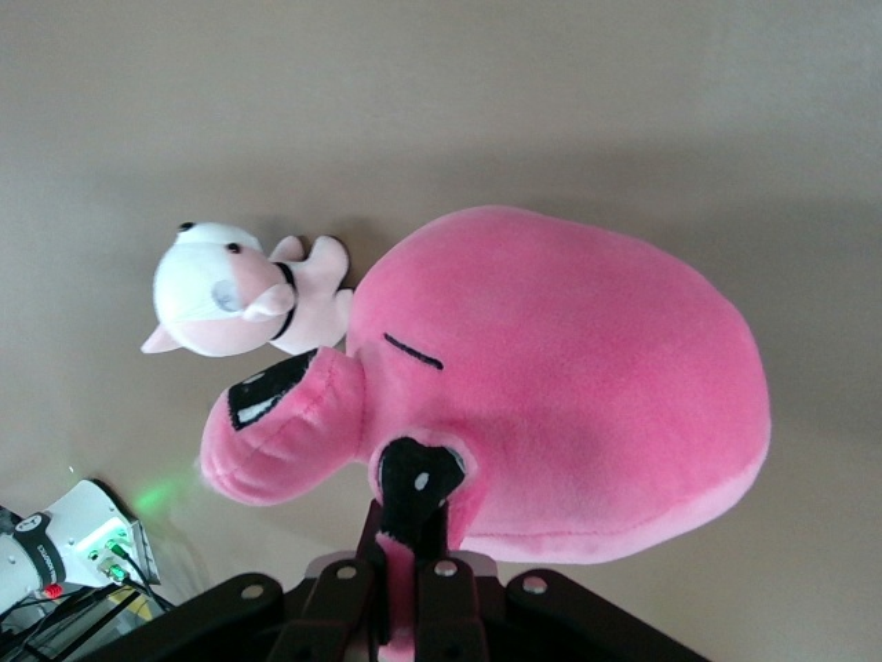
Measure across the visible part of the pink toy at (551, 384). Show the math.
Real size ≈ 19.3 cm
Edges: (245, 381), (764, 387)
Size in pixels = sqrt((764 - 245)^2 + (387 - 381)^2) = 519 px
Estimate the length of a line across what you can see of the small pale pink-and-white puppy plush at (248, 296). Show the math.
Real size ≈ 9.8 cm
Edges: (245, 351), (252, 235)
Size in pixels = sqrt((252 - 245)^2 + (351 - 235)^2) = 116 px
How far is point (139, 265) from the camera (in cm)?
70.6
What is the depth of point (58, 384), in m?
0.959
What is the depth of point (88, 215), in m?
0.722
